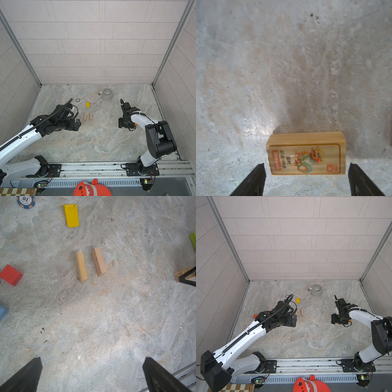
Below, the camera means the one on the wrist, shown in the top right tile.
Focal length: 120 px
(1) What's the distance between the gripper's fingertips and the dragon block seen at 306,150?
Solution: 1.7 cm
